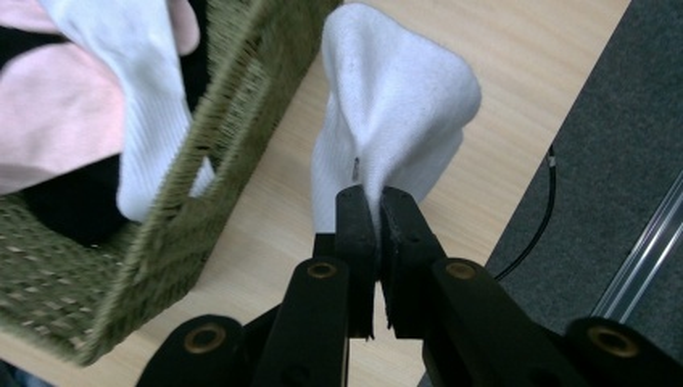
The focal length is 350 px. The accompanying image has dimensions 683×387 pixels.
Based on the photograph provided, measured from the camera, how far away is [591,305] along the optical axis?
90.3 centimetres

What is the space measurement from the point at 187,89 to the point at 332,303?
0.23m

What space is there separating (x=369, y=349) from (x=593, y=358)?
0.24 m

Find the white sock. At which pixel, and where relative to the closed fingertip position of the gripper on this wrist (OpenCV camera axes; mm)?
(395, 113), offset (9, -33, 2)

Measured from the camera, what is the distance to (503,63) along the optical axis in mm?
261

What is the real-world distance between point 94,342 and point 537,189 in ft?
3.12

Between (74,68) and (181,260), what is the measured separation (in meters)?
0.15

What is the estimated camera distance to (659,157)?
862mm

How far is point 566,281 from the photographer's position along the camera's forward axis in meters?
0.90

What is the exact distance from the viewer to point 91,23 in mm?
216

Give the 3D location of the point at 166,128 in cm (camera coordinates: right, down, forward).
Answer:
(-11.6, -4.3, 23.3)

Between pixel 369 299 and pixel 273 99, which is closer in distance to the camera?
pixel 369 299

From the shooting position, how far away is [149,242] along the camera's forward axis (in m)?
0.16

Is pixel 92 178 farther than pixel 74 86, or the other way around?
pixel 92 178

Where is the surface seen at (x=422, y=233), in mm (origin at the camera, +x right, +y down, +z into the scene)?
(19, 9, 82)

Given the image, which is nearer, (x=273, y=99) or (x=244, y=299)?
(x=273, y=99)

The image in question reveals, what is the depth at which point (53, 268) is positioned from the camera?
21.6 cm

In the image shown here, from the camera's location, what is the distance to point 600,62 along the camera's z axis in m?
0.85
